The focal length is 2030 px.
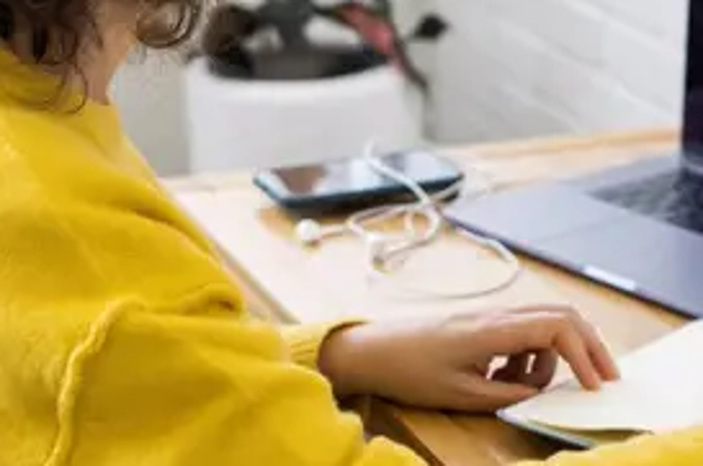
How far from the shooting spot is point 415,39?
2.50 meters

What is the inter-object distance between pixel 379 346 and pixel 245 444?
0.33m

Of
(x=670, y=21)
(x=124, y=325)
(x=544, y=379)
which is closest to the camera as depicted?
(x=124, y=325)

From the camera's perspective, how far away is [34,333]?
0.92 meters

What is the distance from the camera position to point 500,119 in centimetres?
240

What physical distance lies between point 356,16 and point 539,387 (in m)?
1.17

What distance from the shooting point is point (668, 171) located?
1.64 m

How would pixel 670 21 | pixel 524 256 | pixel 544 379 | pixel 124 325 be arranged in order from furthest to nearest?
pixel 670 21
pixel 524 256
pixel 544 379
pixel 124 325

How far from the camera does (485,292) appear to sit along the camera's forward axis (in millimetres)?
1428

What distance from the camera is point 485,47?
2.41m

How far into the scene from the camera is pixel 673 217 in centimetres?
153

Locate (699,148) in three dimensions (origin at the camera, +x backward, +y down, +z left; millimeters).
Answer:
(-1638, -69, -282)

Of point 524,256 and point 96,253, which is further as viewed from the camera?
point 524,256

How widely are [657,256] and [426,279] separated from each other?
0.55 feet

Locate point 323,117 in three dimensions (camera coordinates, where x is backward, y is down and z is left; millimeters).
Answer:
(-2218, -127, 31)

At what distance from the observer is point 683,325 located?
4.39 ft

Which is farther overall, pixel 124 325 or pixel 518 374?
pixel 518 374

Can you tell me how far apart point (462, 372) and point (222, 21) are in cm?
37

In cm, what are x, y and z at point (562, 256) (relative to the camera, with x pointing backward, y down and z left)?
(-147, 2, -15)

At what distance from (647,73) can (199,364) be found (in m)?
1.18

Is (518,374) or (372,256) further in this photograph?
(372,256)

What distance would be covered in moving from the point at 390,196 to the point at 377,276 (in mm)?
157

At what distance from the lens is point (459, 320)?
1.26 meters
